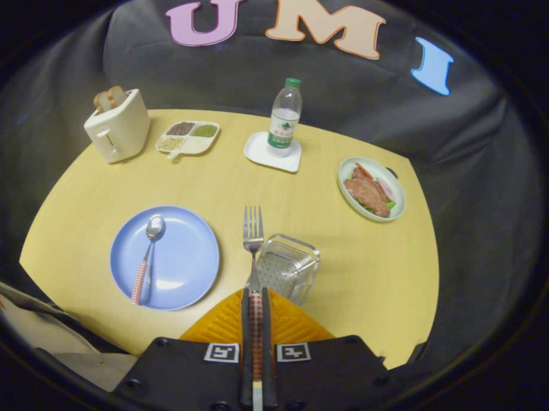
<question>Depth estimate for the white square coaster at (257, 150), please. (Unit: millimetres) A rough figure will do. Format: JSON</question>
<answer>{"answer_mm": 493}</answer>
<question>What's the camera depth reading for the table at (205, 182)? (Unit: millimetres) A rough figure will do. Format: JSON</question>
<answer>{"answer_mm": 421}</answer>
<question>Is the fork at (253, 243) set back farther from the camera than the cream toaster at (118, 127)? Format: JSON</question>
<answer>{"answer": false}</answer>
